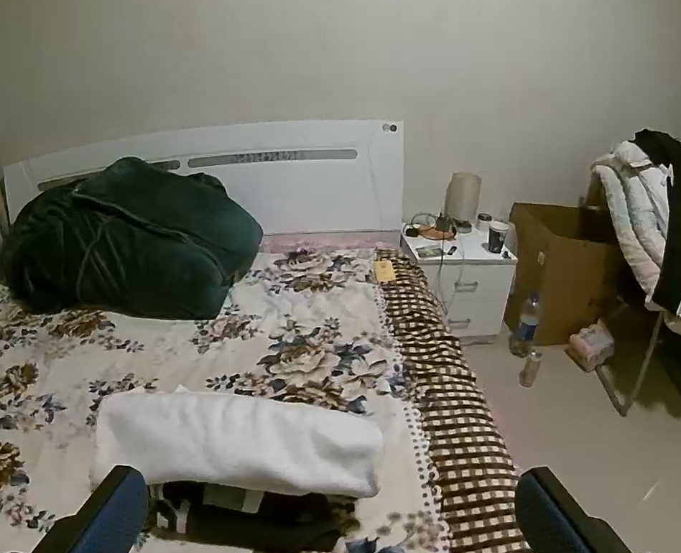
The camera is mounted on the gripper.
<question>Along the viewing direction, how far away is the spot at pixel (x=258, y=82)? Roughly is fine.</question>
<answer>The distance from the camera to the spot at pixel (x=258, y=82) is 1.62m.</answer>
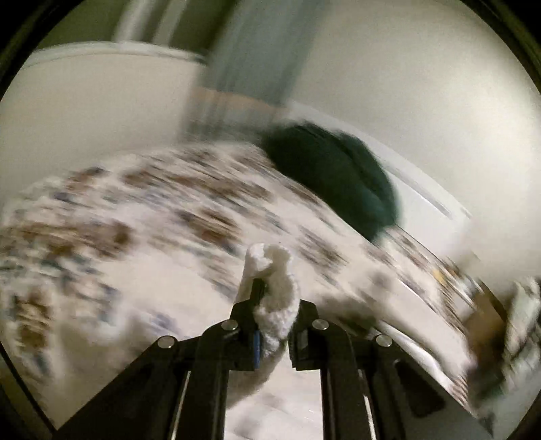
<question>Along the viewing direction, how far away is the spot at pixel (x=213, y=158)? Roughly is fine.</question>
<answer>The distance from the camera to the spot at pixel (x=213, y=158) is 0.92m.</answer>
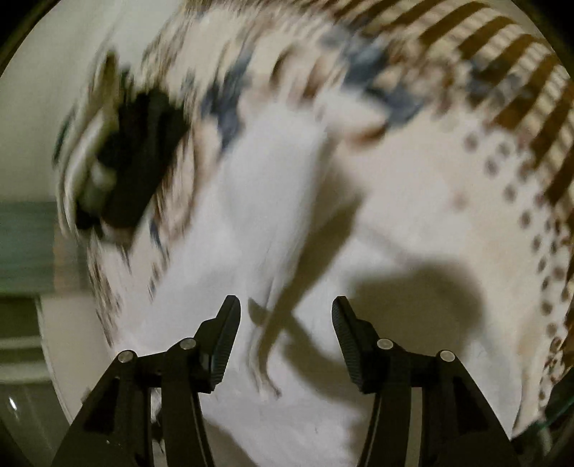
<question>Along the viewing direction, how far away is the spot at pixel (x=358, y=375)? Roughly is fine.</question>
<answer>The distance from the camera to the spot at pixel (x=358, y=375) is 0.07m.</answer>
